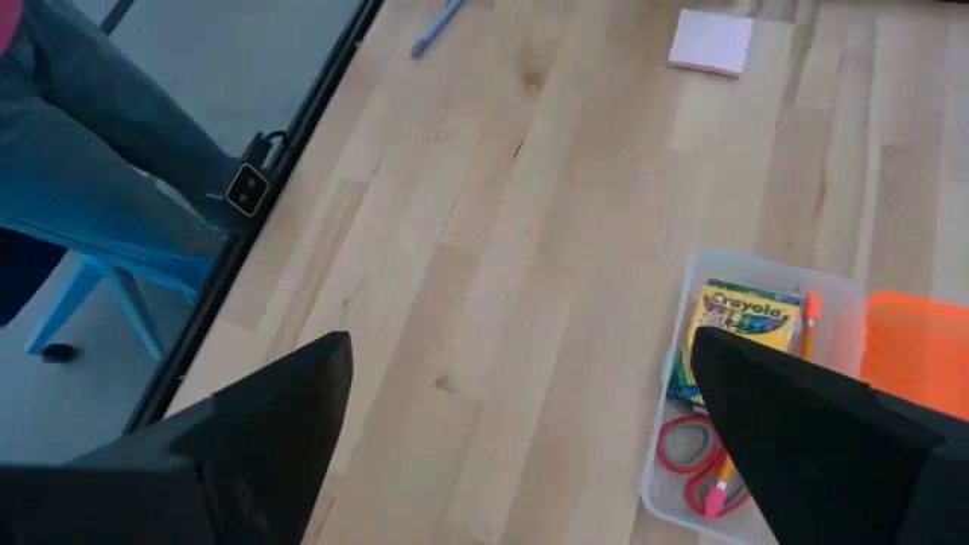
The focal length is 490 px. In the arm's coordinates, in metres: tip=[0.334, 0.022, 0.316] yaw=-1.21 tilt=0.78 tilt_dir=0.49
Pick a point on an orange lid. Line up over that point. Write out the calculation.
Orange lid: pixel (916, 338)
Going straight down, the gripper lands at: (541, 454)
Error right in the picture ~ 0.308 m
Error up in the picture ~ 0.086 m
Picture right, in the arm's axes = (cos(yaw), sin(yaw)) = (cos(-1.21), sin(-1.21)) = (0.353, -0.936)
Picture up, in the arm's axes = (-sin(yaw), cos(yaw)) = (0.936, 0.353)
Move = error right * picture right + error up * picture up = 0.308 * (0.353, -0.936) + 0.086 * (0.936, 0.353) = (0.189, -0.258) m
Goal = tip + move = (0.334, 0.022) + (0.189, -0.258) = (0.523, -0.236) m
Length of the move = sqrt(0.189**2 + (-0.258)**2) = 0.320 m
Lined up already (within 0.02 m)? 0.320 >= 0.02, so no
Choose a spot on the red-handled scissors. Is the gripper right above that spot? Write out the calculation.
Red-handled scissors: pixel (701, 462)
Going straight down, the gripper lands at: (541, 454)
Error right in the picture ~ 0.123 m
Error up in the picture ~ -0.008 m
Picture right, in the arm's axes = (cos(yaw), sin(yaw)) = (cos(-1.21), sin(-1.21)) = (0.353, -0.936)
Picture up, in the arm's axes = (-sin(yaw), cos(yaw)) = (0.936, 0.353)
Move = error right * picture right + error up * picture up = 0.123 * (0.353, -0.936) + (-0.008) * (0.936, 0.353) = (0.036, -0.118) m
Goal = tip + move = (0.334, 0.022) + (0.036, -0.118) = (0.370, -0.096) m
Length of the move = sqrt(0.036**2 + (-0.118)**2) = 0.123 m
Lined up (within 0.02 m)? 0.123 >= 0.02, so no
